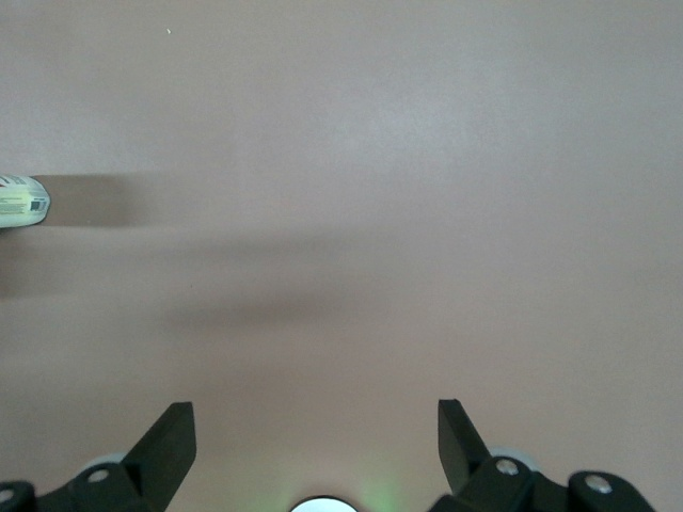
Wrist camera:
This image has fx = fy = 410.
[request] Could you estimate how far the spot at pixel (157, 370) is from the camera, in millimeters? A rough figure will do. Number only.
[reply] 667
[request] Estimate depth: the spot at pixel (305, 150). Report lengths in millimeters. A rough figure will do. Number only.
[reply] 598
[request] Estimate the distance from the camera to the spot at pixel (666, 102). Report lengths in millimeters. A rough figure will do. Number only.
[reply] 579
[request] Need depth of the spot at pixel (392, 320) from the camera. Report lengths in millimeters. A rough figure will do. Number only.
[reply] 646
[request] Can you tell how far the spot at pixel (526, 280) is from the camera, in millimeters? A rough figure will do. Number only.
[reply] 631
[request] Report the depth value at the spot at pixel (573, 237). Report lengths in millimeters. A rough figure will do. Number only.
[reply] 618
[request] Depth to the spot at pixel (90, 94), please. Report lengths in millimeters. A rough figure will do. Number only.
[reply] 586
